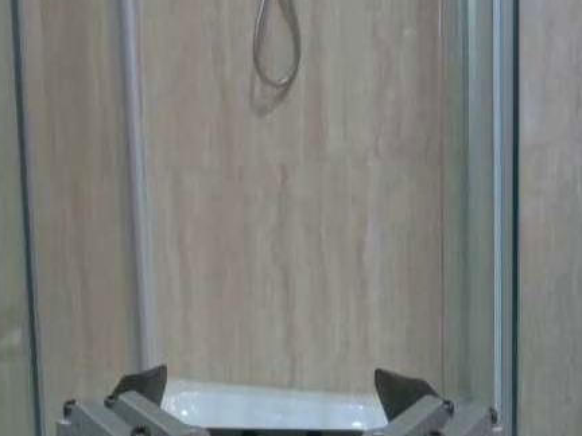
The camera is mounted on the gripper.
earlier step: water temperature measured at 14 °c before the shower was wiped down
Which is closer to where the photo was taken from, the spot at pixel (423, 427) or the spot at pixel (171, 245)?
spot at pixel (423, 427)
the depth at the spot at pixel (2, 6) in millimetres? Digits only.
393
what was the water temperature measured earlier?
14 °c
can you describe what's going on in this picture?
the camera is looking into a shower area with beige, wood-like or stone-like wall panels and glass panels at the sides. a looped hose hangs down at the top, and there's a shiny white basin or tub at the bottom. the two dark-tipped fingers of a gripper poke in from the bottom edge.
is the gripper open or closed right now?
it's open
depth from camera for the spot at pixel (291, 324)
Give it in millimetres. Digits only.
1182
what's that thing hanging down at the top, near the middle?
a looped shower hose
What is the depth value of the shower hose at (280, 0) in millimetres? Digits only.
1177
